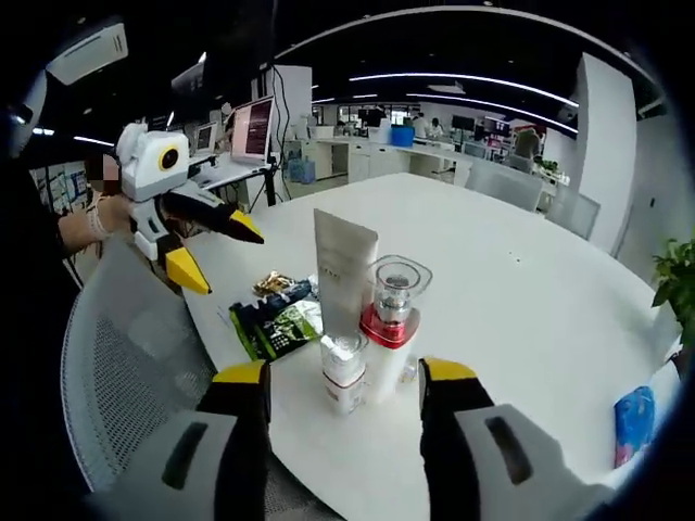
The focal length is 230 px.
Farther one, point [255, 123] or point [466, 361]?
Point [255, 123]
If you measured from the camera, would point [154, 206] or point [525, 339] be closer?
Point [154, 206]
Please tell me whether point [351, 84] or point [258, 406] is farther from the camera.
Point [351, 84]
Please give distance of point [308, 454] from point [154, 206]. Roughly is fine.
0.29 meters
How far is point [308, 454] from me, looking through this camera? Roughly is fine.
0.16 meters
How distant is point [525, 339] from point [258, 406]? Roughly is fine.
0.37 meters
